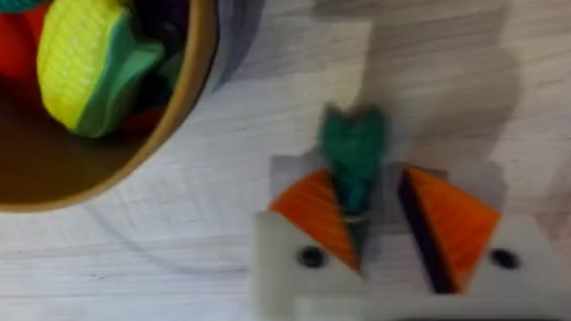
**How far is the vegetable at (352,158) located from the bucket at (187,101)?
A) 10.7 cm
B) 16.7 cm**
A)

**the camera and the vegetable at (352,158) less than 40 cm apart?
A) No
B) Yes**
B)

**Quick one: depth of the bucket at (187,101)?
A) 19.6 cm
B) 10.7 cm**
B)

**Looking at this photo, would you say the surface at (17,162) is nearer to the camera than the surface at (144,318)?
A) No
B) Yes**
B)

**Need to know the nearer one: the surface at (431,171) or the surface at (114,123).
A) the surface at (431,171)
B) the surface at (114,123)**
B)

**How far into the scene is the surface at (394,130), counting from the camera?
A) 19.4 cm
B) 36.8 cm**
A)

